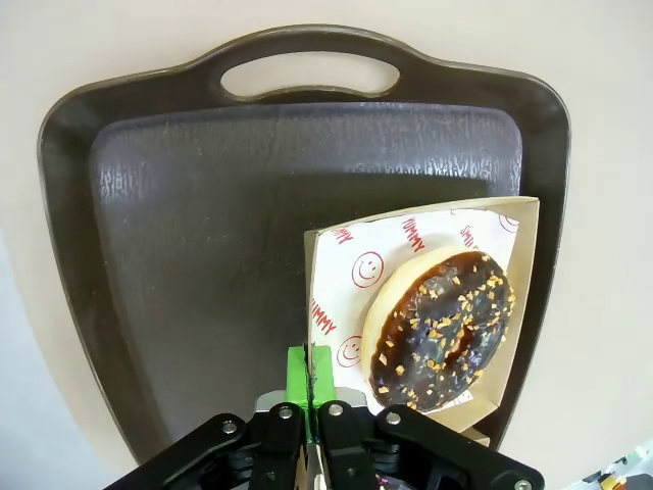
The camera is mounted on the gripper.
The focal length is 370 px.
Q: At what distance from the camera does the spot at pixel (594, 373) appear? Roughly is fine. Reply in plain English.
A: The spot at pixel (594, 373) lies at roughly 28 cm from the camera.
Q: Compute the depth of the spot at pixel (24, 291) in camera coordinates. Roughly is fine. Reply in plain English.
A: Judging by eye, the spot at pixel (24, 291) is 20 cm from the camera.
Q: which of the spot at pixel (140, 317) and the spot at pixel (448, 83) does the camera see from farther away
Reply in plain English.
A: Of the spot at pixel (140, 317) and the spot at pixel (448, 83), the one sitting further away is the spot at pixel (140, 317).
Q: How far does the camera sit from the spot at pixel (116, 100)? Roughly is fine. Reply in plain English.
A: The image puts the spot at pixel (116, 100) at a depth of 15 cm.
Q: Work out how far the spot at pixel (328, 137) is from the camera's viewpoint. Roughly is fine. Reply in plain English.
A: In this image, the depth of the spot at pixel (328, 137) is roughly 19 cm.
Q: What distance separates the spot at pixel (116, 100) from the spot at pixel (623, 123)? Roughly is fine. Reply in plain English.
A: The distance of the spot at pixel (116, 100) from the spot at pixel (623, 123) is about 34 cm.
Q: What distance separates the spot at pixel (623, 123) from the camera? Roughly is fine. Reply in plain English.
A: From the lens, the spot at pixel (623, 123) is about 20 cm away.
